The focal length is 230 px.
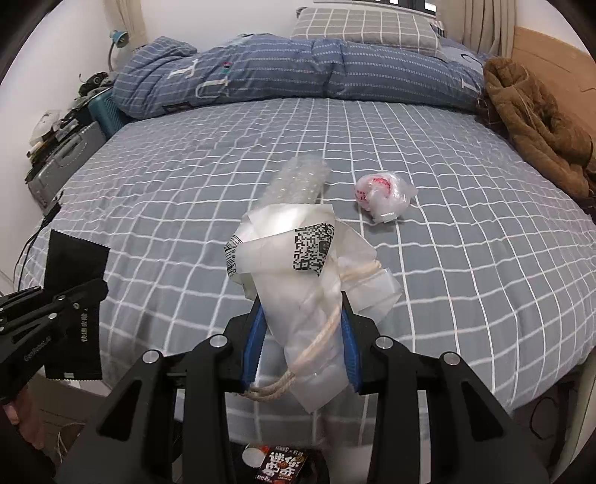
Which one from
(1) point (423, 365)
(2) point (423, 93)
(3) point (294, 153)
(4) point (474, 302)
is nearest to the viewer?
(1) point (423, 365)

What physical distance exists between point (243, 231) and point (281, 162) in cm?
29.4

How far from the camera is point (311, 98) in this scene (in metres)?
0.665

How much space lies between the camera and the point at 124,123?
0.784 metres

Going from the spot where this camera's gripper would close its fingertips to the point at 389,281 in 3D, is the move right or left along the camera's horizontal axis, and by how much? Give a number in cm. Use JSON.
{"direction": "right", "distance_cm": 4.6}

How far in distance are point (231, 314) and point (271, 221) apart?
0.417 feet

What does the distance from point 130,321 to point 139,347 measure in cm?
3.6

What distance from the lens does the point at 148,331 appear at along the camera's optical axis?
19.0cm

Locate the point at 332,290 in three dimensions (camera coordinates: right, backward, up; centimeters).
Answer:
(1.3, -10.3, -2.2)

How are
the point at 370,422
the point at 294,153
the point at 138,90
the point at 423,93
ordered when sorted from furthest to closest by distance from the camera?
the point at 138,90
the point at 423,93
the point at 294,153
the point at 370,422

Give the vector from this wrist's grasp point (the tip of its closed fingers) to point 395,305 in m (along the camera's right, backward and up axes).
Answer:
(0.088, -0.074, -0.024)

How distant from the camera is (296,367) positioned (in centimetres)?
9.6

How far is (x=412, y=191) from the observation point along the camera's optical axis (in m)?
0.307

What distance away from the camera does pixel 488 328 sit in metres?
0.174

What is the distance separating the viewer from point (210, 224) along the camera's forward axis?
29.3 centimetres

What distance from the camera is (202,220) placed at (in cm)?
29.9

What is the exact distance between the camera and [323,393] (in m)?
0.095

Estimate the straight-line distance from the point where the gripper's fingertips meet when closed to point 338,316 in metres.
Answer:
0.032

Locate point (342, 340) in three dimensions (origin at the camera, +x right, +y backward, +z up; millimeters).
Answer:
(18, -97, -45)

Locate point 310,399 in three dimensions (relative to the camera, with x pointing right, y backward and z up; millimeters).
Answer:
(3, -95, -77)

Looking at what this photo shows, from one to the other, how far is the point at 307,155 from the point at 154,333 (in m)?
0.334

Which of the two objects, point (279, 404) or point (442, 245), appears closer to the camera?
point (279, 404)

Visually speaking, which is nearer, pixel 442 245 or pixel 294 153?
pixel 442 245

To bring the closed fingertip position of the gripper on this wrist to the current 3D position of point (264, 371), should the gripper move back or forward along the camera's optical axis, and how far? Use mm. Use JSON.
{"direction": "forward", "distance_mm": 39}

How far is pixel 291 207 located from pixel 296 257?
3.3 centimetres

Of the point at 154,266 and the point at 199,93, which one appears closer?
the point at 154,266

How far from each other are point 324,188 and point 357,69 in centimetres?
55.2
